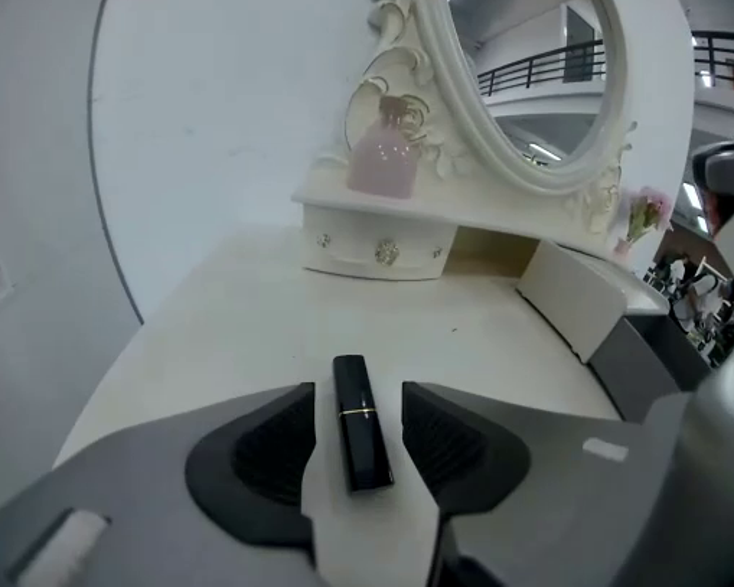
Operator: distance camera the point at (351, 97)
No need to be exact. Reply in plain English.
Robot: Approximately 22 cm.
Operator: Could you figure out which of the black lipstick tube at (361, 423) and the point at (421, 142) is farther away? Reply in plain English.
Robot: The point at (421, 142) is farther.
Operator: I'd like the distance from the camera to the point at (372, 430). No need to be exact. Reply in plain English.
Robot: I'd estimate 10 cm.
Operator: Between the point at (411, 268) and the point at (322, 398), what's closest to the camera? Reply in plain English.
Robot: Should be the point at (322, 398).
